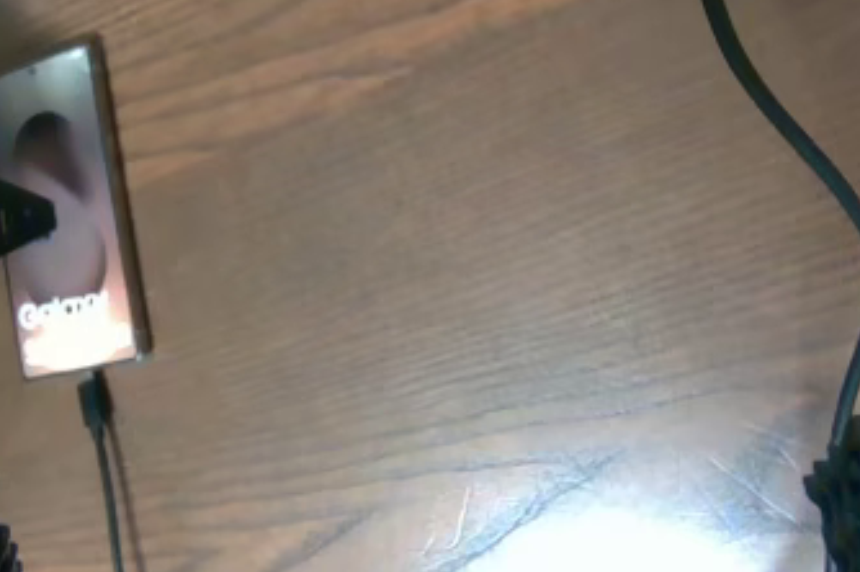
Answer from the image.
Q: How much reach is still needed along the approach axis to get level with the phone? Answer in a sentence.
A: Depth-wise, along the approach, the phone lies in front of the fingers by 11.7 inches.
Q: Left or right: which way must the jaws travel to line up with the phone? Answer in a sentence.
A: In this image, the phone sits on the gripper's left.
